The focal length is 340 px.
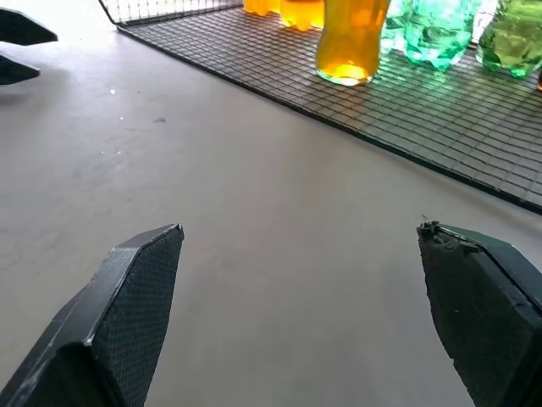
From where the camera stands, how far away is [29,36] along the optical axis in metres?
0.28

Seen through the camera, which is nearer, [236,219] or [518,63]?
[236,219]

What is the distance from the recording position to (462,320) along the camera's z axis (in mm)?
77

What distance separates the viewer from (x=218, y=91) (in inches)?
10.54

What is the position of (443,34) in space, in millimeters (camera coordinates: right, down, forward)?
(156, -149, 295)

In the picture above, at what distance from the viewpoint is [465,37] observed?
0.30m

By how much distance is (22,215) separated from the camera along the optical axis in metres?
0.16

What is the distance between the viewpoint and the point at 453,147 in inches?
8.31

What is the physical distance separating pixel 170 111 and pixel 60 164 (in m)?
0.08

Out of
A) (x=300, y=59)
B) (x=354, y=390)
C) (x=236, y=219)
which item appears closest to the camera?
(x=354, y=390)

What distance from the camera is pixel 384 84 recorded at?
288mm

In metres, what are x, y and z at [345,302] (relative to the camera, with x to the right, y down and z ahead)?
(0.029, 0.037, 0.124)

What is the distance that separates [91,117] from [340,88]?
0.19 m

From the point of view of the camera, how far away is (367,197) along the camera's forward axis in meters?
0.17

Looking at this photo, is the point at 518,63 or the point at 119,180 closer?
the point at 119,180

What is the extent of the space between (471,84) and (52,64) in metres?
0.38

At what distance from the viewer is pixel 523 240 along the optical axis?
0.15 meters

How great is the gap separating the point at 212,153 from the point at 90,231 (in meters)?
0.08

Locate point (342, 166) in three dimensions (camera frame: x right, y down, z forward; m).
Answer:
(0.044, -0.021, 0.196)

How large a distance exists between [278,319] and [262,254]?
31 mm

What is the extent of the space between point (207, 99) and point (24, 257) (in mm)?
163

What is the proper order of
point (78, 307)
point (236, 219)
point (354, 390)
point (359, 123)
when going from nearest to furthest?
point (78, 307) < point (354, 390) < point (236, 219) < point (359, 123)
